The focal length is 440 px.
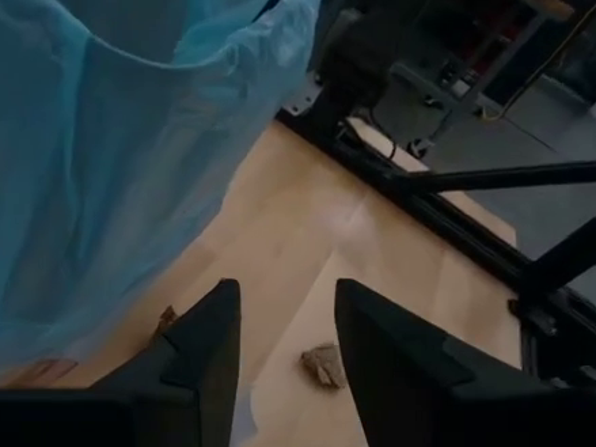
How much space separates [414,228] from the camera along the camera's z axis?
0.616 meters

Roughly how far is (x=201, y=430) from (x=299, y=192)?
19.09 inches

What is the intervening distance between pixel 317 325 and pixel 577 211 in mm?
3564

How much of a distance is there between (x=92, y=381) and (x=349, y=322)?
0.240 m

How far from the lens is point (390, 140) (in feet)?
2.357

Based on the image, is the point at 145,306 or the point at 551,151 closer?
the point at 145,306

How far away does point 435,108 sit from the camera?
11.117ft

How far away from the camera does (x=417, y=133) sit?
2.928 m

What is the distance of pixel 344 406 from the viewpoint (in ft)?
1.184

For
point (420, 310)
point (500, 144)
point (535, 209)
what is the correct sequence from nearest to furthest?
point (420, 310) → point (535, 209) → point (500, 144)

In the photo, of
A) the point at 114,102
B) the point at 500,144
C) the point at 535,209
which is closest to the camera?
the point at 114,102

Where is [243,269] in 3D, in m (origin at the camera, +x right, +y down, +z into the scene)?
(-0.051, 0.043, 0.407)

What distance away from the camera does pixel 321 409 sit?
34.8 centimetres

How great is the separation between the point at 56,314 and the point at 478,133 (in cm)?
370.6

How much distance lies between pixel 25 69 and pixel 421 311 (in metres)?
0.466

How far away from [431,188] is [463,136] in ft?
9.544

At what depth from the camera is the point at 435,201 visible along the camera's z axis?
0.645 metres

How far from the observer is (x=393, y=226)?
59.3 centimetres

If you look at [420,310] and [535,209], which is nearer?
[420,310]

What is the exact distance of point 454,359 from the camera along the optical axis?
0.069 metres

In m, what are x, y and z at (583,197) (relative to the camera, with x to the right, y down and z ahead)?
(2.185, -0.199, 3.622)

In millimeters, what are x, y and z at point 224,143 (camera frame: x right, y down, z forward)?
(-27, -29, 159)

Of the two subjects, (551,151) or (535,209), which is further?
(551,151)
